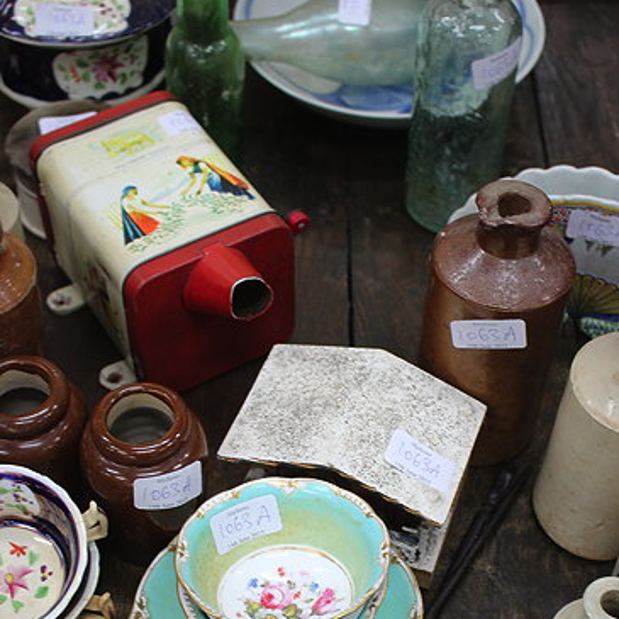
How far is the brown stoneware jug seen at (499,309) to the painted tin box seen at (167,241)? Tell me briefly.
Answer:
Straight line: 19 centimeters.
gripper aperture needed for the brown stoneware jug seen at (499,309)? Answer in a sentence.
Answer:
It measures about 7 centimeters.
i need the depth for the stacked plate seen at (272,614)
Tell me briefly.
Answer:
87 centimeters, roughly.
